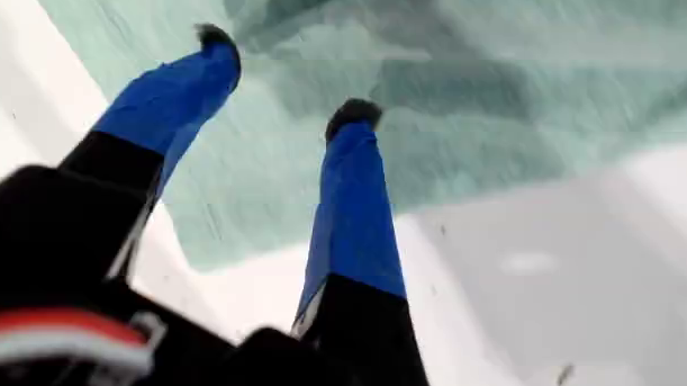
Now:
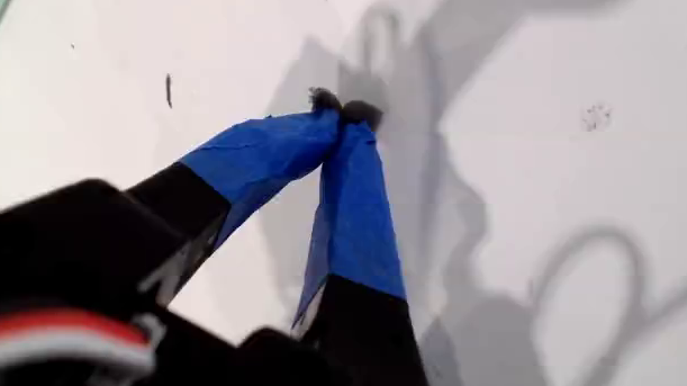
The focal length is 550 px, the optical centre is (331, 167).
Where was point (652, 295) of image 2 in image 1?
out of view
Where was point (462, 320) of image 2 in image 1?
out of view
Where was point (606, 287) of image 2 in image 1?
out of view
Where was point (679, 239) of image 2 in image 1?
out of view
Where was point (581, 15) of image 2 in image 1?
out of view
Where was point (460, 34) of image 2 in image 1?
out of view
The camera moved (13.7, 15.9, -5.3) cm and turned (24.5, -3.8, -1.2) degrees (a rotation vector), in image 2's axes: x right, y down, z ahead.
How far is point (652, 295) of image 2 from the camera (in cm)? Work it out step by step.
In image 1: out of view, so can't triangulate
Depth by eye: about 14.2 cm
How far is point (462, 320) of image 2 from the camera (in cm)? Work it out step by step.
In image 1: out of view, so can't triangulate
Depth by eye: about 17.1 cm
